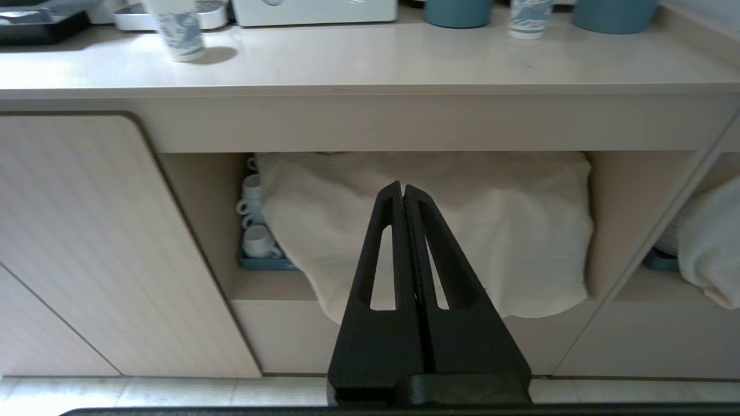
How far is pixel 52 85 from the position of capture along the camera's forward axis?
0.488 m

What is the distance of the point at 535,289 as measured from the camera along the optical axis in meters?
0.800

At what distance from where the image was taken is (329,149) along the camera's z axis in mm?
547

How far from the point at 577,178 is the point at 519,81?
0.409 metres

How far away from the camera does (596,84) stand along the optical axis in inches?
18.42

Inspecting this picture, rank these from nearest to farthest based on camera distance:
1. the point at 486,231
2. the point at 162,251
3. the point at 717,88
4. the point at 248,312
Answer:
the point at 717,88 < the point at 162,251 < the point at 486,231 < the point at 248,312

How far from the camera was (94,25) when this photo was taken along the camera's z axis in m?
0.687

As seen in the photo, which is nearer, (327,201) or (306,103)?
(306,103)

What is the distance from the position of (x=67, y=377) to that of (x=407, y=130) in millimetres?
1262

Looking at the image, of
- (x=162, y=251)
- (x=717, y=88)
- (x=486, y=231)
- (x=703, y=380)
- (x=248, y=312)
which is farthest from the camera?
(x=703, y=380)

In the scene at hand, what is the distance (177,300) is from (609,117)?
0.849m

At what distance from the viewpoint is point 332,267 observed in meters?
0.813

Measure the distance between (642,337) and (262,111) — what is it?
0.988 meters

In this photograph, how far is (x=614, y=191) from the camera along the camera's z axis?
0.737 metres

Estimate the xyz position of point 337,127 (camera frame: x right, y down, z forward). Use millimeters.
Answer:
(-48, -115, 519)

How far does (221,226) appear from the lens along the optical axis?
0.773 m

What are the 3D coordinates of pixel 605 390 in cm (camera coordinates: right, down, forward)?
(65.1, 50.0, 104.5)

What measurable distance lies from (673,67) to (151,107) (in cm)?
69.9

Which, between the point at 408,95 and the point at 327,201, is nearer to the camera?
the point at 408,95

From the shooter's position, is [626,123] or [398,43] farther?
[398,43]

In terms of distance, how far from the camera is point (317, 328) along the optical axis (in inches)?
35.06

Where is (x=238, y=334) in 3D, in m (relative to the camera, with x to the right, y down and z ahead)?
(-0.315, 0.290, 0.884)

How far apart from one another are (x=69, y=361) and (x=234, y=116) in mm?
974
